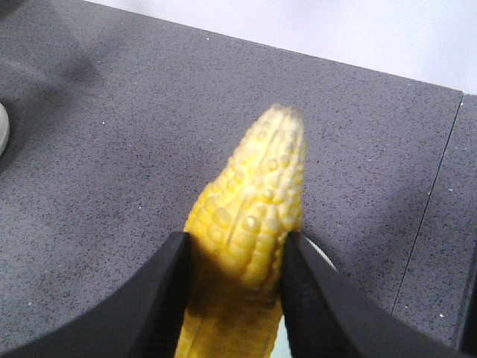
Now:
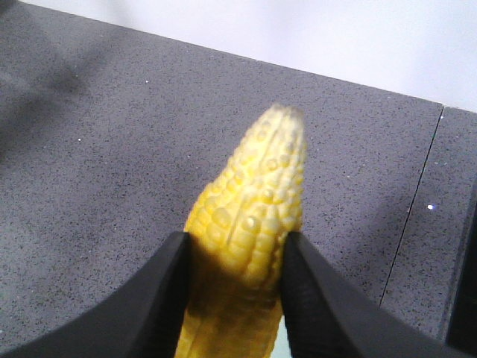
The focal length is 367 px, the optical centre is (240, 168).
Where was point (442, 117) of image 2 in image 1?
[462, 104]
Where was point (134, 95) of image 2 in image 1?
[156, 81]
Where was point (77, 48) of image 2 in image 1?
[99, 35]
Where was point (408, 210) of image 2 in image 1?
[428, 193]
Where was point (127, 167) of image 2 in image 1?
[151, 149]
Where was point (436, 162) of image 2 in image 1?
[456, 147]
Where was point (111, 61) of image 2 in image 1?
[133, 48]
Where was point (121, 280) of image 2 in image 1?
[147, 255]
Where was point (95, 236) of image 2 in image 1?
[121, 214]
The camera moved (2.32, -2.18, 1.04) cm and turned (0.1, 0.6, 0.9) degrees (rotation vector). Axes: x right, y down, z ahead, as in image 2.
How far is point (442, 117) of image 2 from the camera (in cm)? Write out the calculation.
In image 1: (462, 104)
Lens distortion: small
With the camera's turn undone = (462, 104) rotated by (-0.1, -0.6, -0.9) degrees = (456, 102)
Disparity in y = 102 − 117 = -15 px
Pixels from centre = 102 − 168 = -66 px
Depth = (focal length × move down − pixels from centre × move ahead) ÷ disparity = (367 × (-2.18) − (-66) × 1.04) ÷ (-15) = (-800.06 − (-68.64)) ÷ (-15) = -731.42 ÷ (-15) = 48.8 cm
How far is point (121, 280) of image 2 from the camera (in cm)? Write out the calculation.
In image 1: (147, 255)
Lens distortion: small
With the camera's turn undone = (147, 255) rotated by (-0.1, -0.6, -0.9) degrees = (144, 257)
Disparity in x = 144 − 121 = 23 px
Pixels from centre = 144 − 240 = -96 px
Depth = (focal length × move right − pixels from centre × move ahead) ÷ disparity = (367 × 2.32 − (-96) × 1.04) ÷ 23 = (851.44 − (-99.84)) ÷ 23 = 951.28 ÷ 23 = 41.4 cm
